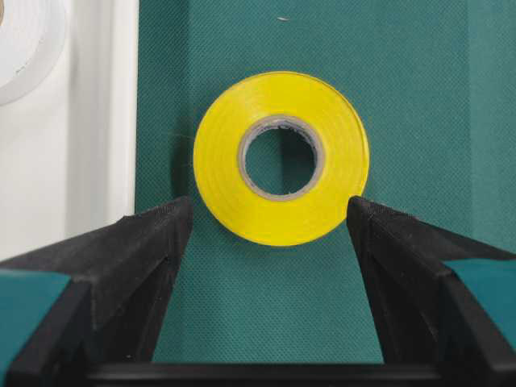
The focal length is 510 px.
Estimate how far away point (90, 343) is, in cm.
9.2
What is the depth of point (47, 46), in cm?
22.4
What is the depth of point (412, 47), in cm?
23.5
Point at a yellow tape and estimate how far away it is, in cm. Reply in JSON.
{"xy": [264, 100], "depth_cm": 21.5}
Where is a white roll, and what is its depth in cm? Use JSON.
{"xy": [33, 24], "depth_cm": 21.9}
